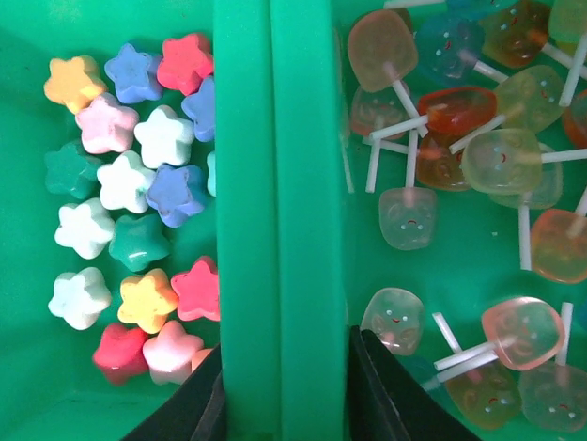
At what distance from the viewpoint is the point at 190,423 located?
0.060 m

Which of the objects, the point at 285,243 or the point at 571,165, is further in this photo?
the point at 571,165

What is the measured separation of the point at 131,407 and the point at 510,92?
18.7 centimetres

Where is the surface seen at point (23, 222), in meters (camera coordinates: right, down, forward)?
(-0.116, 0.001, 0.155)

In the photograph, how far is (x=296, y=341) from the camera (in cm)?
7.4

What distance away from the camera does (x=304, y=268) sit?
0.074m

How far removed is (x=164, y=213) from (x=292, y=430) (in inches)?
3.87

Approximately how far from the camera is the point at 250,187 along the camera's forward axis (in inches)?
3.00

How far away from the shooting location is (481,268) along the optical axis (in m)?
0.124

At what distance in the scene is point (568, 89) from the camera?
110 millimetres

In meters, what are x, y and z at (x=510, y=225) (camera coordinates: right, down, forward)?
(0.073, 0.002, 0.123)

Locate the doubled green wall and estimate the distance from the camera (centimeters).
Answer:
(274,183), 7.6 centimeters

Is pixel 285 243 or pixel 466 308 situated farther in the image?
pixel 466 308

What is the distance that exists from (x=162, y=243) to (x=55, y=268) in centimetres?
5.7

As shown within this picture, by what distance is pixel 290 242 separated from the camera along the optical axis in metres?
0.075

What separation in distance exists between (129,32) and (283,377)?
0.144 metres

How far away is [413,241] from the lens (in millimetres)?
124
